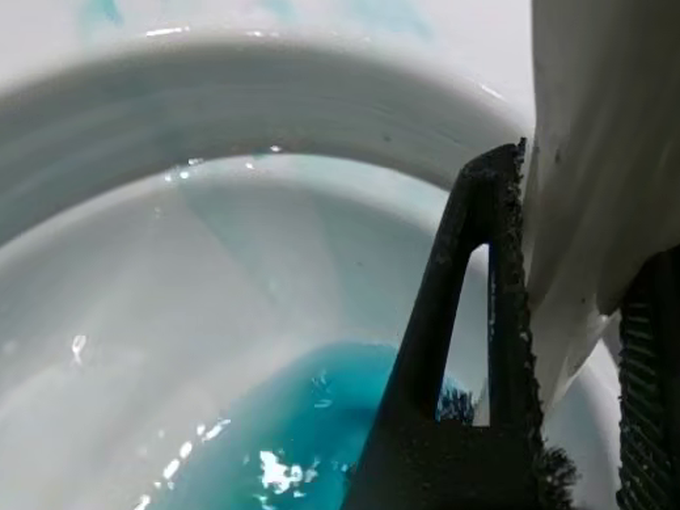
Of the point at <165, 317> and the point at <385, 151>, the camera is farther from the point at <165, 317>.
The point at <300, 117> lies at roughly 12 inches from the camera.
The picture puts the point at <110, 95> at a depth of 12 inches.
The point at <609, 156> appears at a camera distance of 3 inches.
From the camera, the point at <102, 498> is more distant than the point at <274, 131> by 2 inches.
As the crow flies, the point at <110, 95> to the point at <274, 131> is 2 inches.
